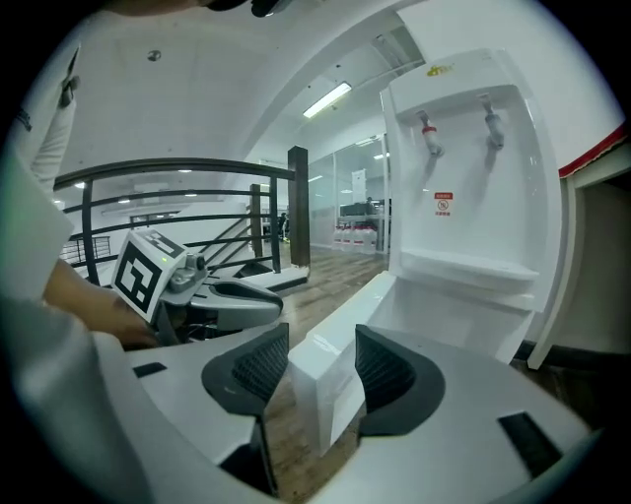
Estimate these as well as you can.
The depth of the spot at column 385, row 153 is 2.25m.
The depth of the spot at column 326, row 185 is 3.34m.
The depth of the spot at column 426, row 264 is 0.23m.
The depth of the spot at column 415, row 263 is 0.25m.
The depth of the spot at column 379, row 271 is 1.61m.
